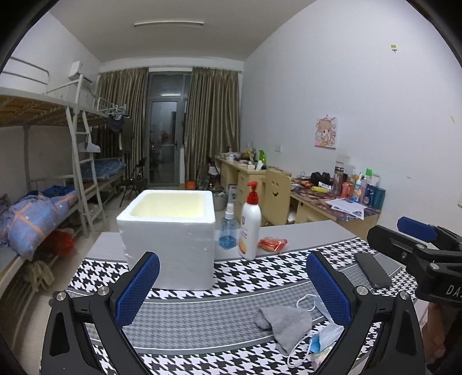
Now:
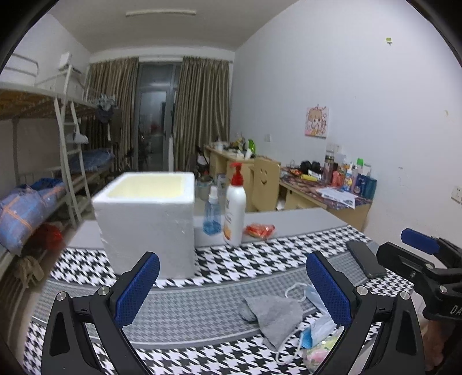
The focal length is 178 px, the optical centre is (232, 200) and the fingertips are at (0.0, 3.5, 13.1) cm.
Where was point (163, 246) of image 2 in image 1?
[185, 261]
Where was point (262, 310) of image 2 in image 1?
[276, 319]
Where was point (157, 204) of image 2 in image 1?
[180, 224]
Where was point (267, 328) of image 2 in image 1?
[280, 335]
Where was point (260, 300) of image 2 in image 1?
[274, 310]
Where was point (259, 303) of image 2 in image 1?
[273, 313]
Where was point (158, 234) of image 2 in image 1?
[181, 250]
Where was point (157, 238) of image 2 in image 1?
[179, 254]
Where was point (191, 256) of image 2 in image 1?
[211, 270]
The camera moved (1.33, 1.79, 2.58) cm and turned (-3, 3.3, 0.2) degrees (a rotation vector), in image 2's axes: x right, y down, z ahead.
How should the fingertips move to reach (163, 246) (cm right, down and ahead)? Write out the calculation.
Same point in image 1: (185, 261)
Lens distortion: too large to triangulate
Estimated depth ≈ 26.9 cm
Right of the camera ≈ -11.3 cm
Down from the camera ≈ 7.5 cm
Offset = (right, down, depth) − fingertips = (-11.3, 7.5, 26.9) − (0.0, 3.5, 13.1) = (-11.3, 4.0, 13.8) cm
Would closing now pinch that exact spot? no
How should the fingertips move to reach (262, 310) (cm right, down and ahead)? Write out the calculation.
Same point in image 1: (276, 319)
Lens distortion: too large to triangulate
Estimated depth ≈ 21.4 cm
Right of the camera ≈ 4.2 cm
Down from the camera ≈ 15.5 cm
Offset = (right, down, depth) − fingertips = (4.2, 15.5, 21.4) − (0.0, 3.5, 13.1) = (4.2, 12.0, 8.3) cm
Would closing now pinch that exact spot? no
